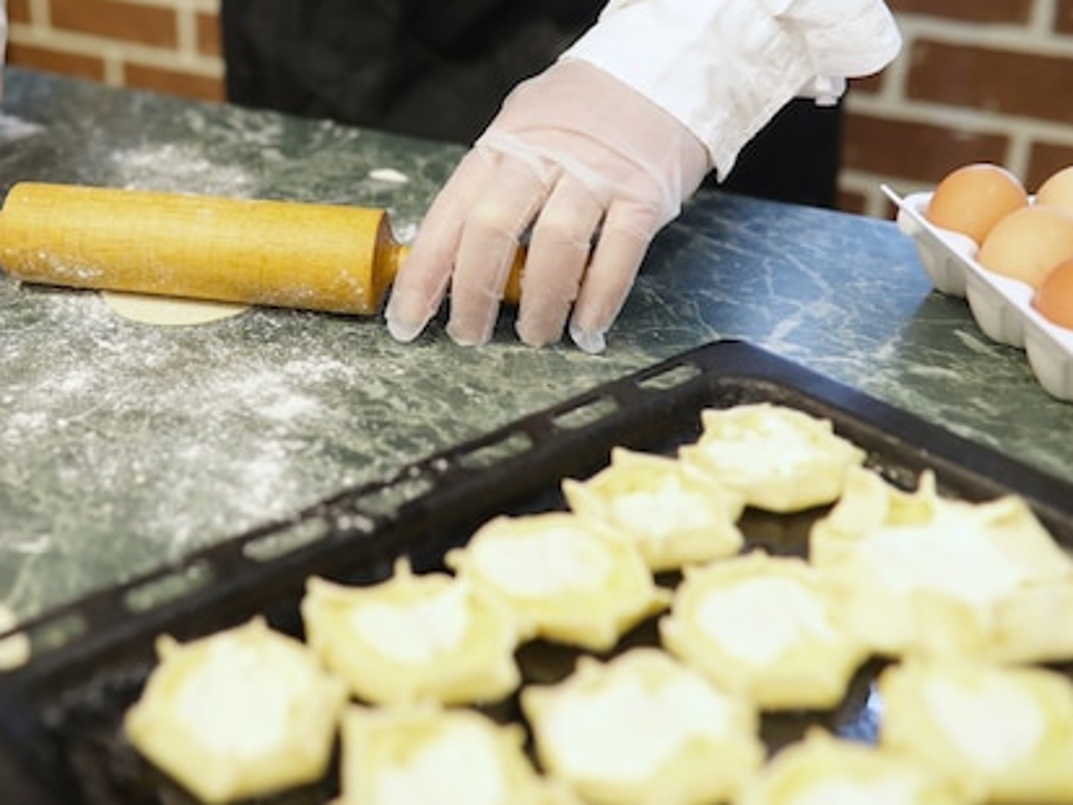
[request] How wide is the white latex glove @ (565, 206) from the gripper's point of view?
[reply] about 100 mm
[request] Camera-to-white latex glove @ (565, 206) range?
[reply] about 1069 mm
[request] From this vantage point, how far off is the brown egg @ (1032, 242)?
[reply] about 1041 mm
